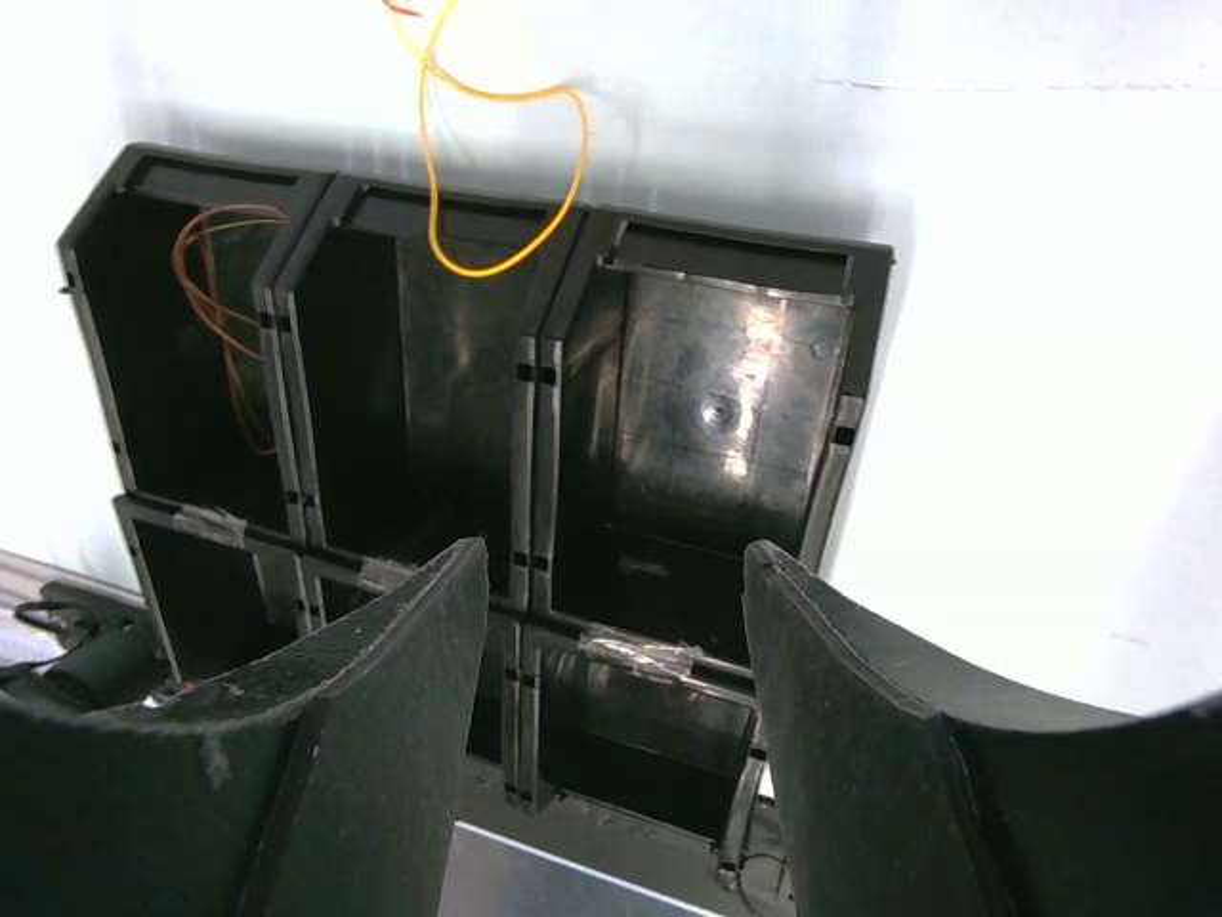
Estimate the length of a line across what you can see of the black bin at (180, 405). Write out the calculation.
Real size ≈ 17.8 cm
Edges: (173, 498), (197, 155)
Apparent size = sqrt((197 - 173)^2 + (498 - 155)^2) = 344 px
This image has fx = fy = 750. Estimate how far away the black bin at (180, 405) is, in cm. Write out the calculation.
Distance from the camera = focal length * real size / apparent size = 750 * 17.8 / 344 = 38.8 cm
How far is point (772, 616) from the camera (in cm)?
12.1
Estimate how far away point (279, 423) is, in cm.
34.4
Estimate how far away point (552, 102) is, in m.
0.32
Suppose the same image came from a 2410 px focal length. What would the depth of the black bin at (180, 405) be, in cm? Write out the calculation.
Distance from the camera = focal length * real size / apparent size = 2410 * 17.8 / 344 = 124.7 cm
